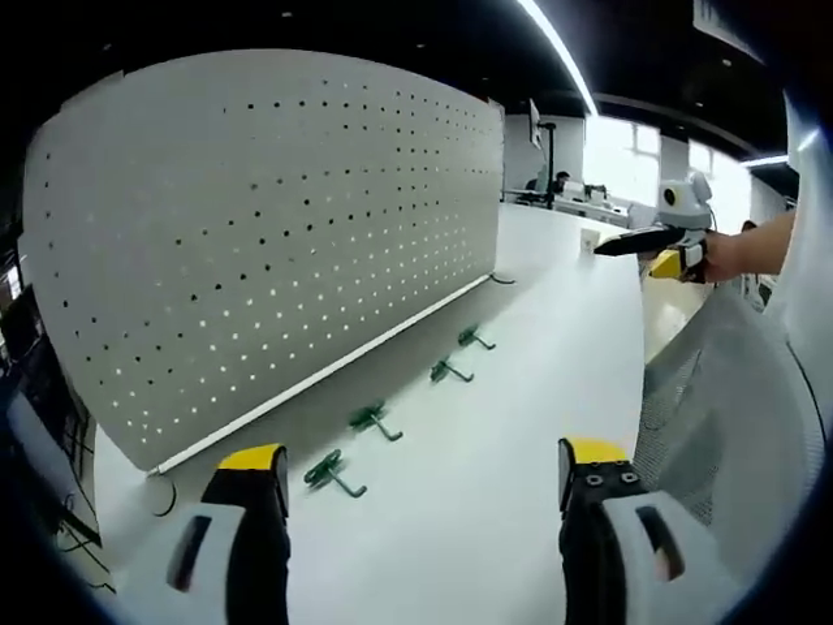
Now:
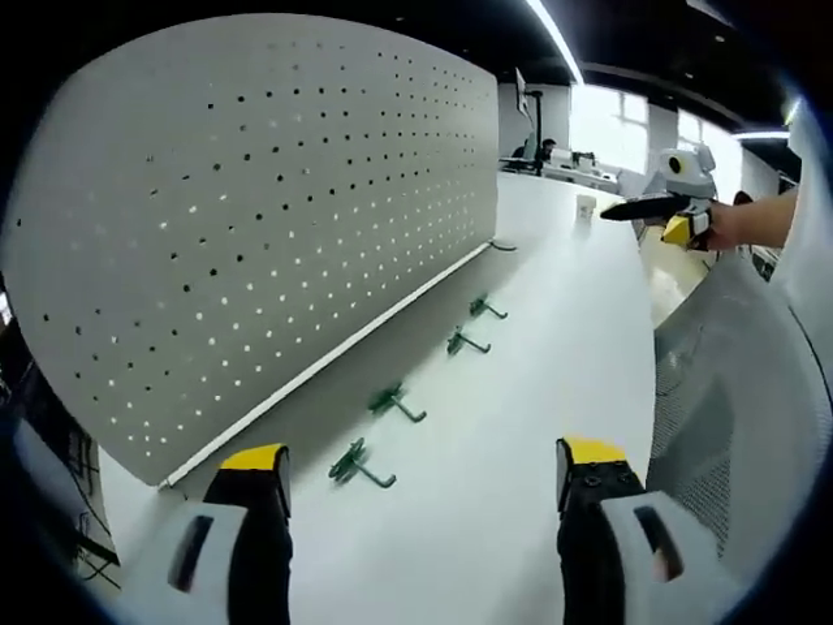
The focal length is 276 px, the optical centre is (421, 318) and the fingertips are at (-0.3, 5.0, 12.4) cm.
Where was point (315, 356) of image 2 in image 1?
[306, 372]
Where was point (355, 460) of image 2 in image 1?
[330, 469]
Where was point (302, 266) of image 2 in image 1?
[299, 288]
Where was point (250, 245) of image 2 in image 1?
[253, 266]
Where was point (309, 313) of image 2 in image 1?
[303, 331]
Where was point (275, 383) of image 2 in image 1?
[266, 393]
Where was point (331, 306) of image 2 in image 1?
[325, 327]
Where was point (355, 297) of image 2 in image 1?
[349, 320]
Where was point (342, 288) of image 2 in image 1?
[337, 311]
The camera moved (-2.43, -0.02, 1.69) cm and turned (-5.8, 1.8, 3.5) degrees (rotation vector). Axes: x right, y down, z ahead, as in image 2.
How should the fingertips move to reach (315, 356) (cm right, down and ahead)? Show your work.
Same point in image 1: (306, 372)
Lens distortion: too large to triangulate
Estimated depth ≈ 28.7 cm
Right of the camera ≈ -11.6 cm
Down from the camera ≈ 4.1 cm
Offset = (right, down, depth) − fingertips = (-11.6, 4.1, 28.7) − (-0.3, 5.0, 12.4) = (-11.3, -0.9, 16.3) cm
Would the fingertips close on that exact spot? no
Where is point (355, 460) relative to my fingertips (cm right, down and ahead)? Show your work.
Same point in image 1: (330, 469)
Lens distortion: too large to triangulate
Estimated depth ≈ 20.3 cm
Right of the camera ≈ -5.4 cm
Down from the camera ≈ 11.7 cm
Offset = (right, down, depth) − fingertips = (-5.4, 11.7, 20.3) − (-0.3, 5.0, 12.4) = (-5.1, 6.7, 7.9) cm
Would the fingertips close on that exact spot? no
